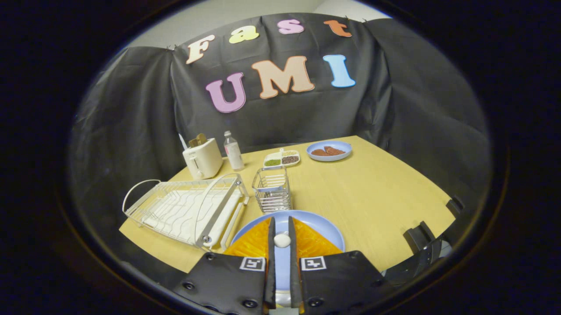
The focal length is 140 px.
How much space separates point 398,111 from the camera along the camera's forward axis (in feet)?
2.132

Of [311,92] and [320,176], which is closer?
[320,176]

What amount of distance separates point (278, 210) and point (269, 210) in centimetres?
2.1

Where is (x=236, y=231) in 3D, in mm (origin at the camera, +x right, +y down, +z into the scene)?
(-114, 189, 297)

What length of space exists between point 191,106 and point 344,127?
1091 mm

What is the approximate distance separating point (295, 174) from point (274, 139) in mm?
481

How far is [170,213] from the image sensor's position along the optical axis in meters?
0.362

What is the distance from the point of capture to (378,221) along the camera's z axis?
24.0 cm

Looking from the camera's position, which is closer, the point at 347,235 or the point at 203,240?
the point at 203,240

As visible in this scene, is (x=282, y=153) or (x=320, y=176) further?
(x=282, y=153)

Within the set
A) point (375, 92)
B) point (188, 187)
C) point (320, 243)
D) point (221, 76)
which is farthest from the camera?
point (221, 76)

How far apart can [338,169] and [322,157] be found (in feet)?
0.287

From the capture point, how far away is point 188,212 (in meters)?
0.365

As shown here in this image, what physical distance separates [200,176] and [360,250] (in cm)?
64.8

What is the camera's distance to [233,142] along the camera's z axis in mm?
571

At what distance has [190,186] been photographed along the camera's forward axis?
21.09 inches

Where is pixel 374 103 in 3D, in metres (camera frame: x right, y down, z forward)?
(0.573, -0.434, 0.696)

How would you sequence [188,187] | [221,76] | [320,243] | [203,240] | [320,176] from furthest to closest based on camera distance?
[221,76]
[188,187]
[320,176]
[203,240]
[320,243]

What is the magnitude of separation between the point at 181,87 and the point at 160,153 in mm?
609

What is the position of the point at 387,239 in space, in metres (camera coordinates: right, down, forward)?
(0.209, 0.176, 0.187)

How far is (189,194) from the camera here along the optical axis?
1.530 feet

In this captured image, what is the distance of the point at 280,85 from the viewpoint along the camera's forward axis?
74.9 cm

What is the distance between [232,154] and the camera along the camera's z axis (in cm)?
57.4
